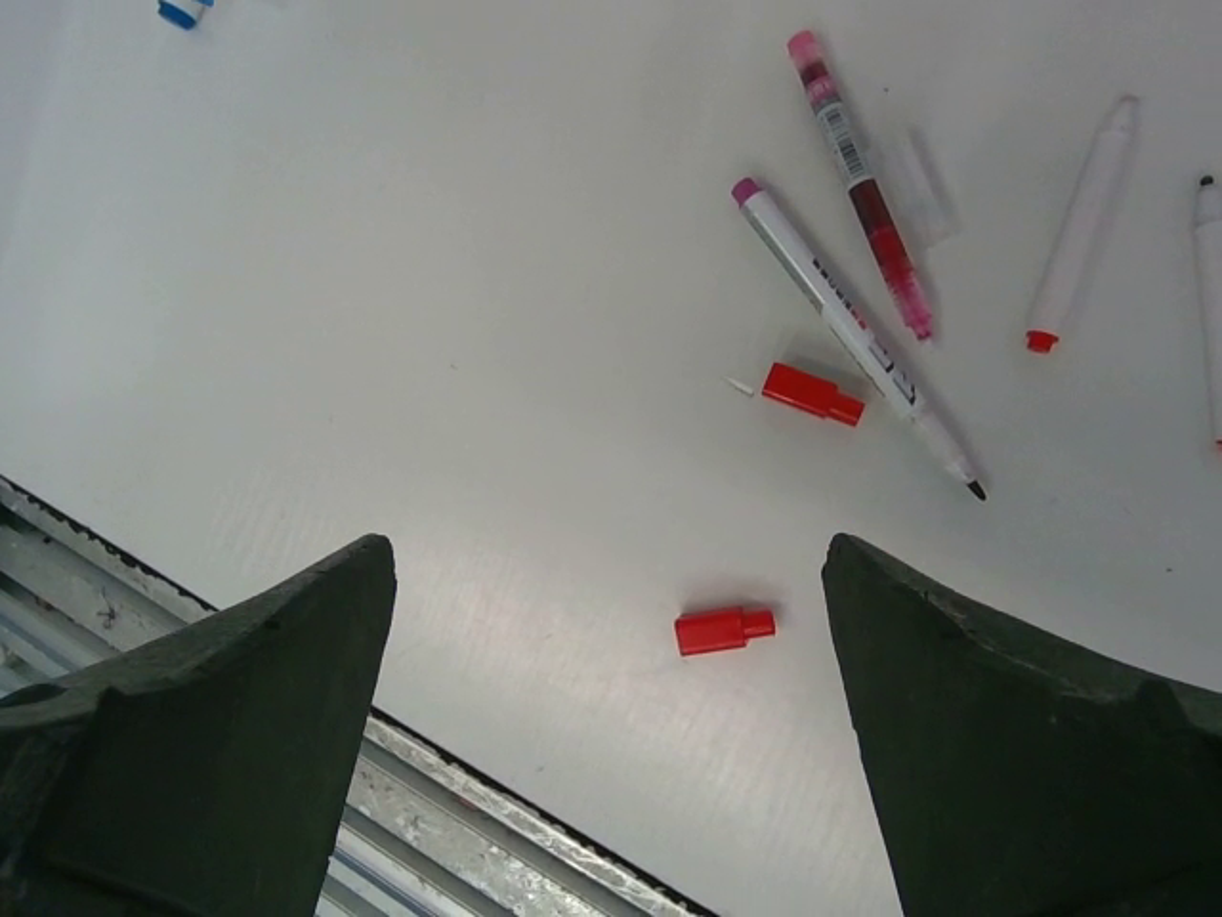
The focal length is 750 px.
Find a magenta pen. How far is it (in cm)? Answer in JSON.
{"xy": [860, 182], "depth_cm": 25.1}
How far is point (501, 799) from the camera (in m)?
0.289
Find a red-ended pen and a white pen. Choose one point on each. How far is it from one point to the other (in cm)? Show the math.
Red-ended pen: at (1079, 220), depth ~ 23.6 cm
White pen: at (850, 335), depth ~ 25.0 cm
Offset across the image ~ 7.8 cm
Depth offset = 25.0 - 23.6 = 1.4 cm
Total distance = sqrt(offset across the image**2 + depth offset**2) = sqrt(7.8**2 + 1.4**2) = 7.9 cm
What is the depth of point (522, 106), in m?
0.293
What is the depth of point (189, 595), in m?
0.333
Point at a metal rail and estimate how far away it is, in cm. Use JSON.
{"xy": [478, 841], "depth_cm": 29.2}
